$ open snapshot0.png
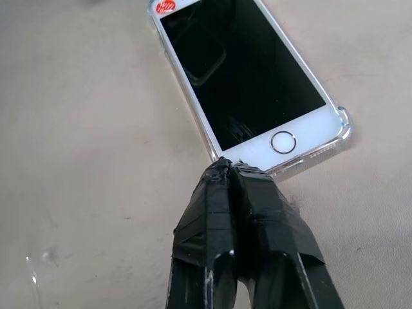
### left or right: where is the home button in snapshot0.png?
right

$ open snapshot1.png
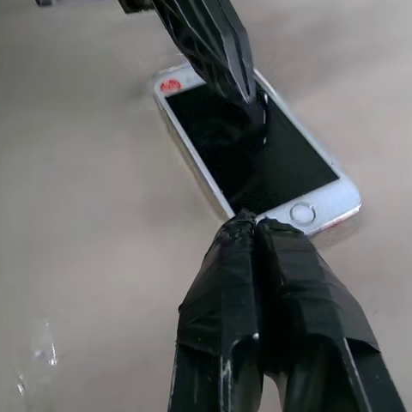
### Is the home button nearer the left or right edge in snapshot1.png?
right

